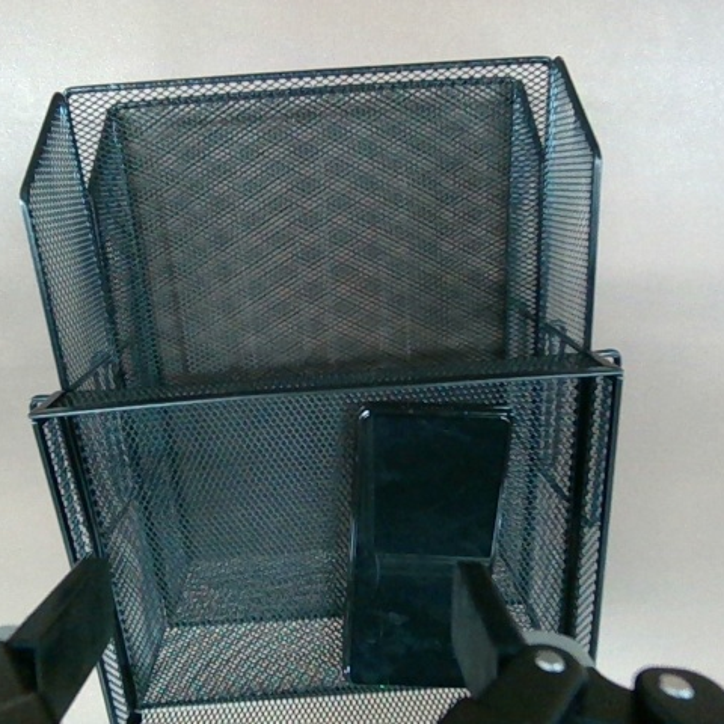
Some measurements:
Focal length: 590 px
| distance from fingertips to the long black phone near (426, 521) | 12.6cm |
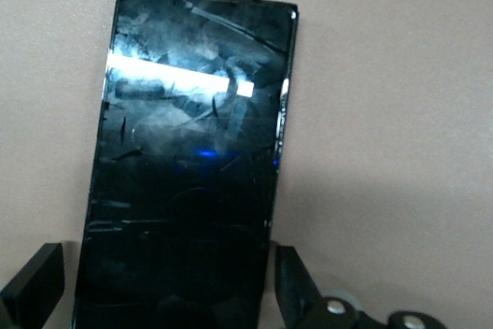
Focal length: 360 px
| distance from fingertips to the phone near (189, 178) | 4.7cm |
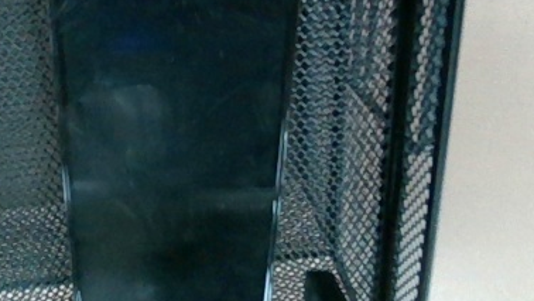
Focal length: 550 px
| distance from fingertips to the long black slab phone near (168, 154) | 3.9cm |
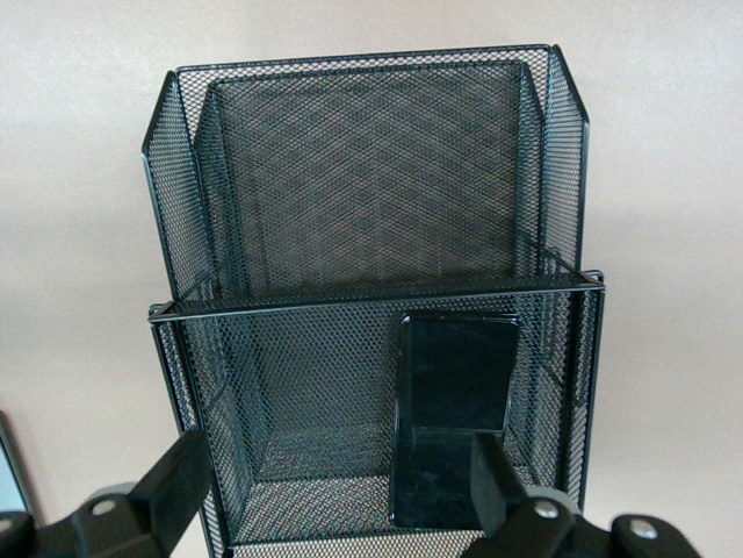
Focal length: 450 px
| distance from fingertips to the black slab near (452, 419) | 13.2cm |
